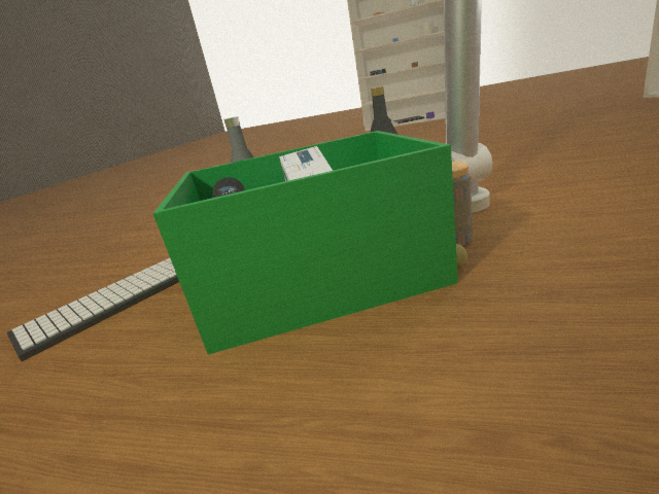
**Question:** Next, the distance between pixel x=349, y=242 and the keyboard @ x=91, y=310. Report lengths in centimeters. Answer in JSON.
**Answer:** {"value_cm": 53.3}

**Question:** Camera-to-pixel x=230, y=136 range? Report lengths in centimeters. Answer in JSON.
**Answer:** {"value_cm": 75.2}

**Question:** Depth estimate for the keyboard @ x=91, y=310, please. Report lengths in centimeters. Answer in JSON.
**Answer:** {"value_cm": 70.9}

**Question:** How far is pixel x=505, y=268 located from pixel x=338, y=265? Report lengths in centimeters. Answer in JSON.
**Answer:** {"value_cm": 28.7}

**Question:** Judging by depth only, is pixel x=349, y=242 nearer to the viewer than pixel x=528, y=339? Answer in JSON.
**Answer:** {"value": false}

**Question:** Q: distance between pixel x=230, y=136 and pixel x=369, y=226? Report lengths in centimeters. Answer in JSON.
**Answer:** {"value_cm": 39.5}

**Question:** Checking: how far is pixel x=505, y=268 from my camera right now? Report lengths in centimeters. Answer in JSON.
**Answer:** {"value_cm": 61.1}

